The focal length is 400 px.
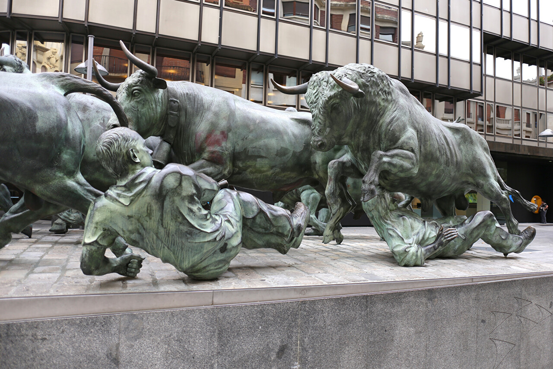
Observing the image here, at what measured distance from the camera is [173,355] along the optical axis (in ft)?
7.29

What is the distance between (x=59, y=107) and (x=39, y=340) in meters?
1.51

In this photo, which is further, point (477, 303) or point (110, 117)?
point (110, 117)

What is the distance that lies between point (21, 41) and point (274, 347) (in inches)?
533

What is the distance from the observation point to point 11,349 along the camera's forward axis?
196 centimetres

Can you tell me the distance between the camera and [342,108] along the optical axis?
362 cm

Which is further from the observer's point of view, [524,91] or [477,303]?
[524,91]

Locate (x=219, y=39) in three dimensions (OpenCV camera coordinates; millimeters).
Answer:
(-1817, -4608, 12812)

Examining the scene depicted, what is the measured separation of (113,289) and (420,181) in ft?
9.93

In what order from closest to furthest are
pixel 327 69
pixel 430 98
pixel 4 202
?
pixel 4 202
pixel 327 69
pixel 430 98

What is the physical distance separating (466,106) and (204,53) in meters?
11.8

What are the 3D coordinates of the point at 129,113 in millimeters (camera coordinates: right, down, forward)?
(-1286, -617, 3539)

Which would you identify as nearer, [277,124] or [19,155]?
[19,155]

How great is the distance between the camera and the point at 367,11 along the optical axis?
1524 cm

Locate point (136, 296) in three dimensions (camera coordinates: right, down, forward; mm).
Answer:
(-755, 604, 2180)

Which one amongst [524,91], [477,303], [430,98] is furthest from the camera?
[524,91]

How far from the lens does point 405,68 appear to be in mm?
15477

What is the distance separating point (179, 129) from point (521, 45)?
2097 cm

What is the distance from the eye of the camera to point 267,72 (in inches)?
562

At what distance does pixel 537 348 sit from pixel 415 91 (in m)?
14.5

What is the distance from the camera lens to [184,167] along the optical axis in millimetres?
2396

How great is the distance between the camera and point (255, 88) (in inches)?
559

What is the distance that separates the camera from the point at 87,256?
2275 mm
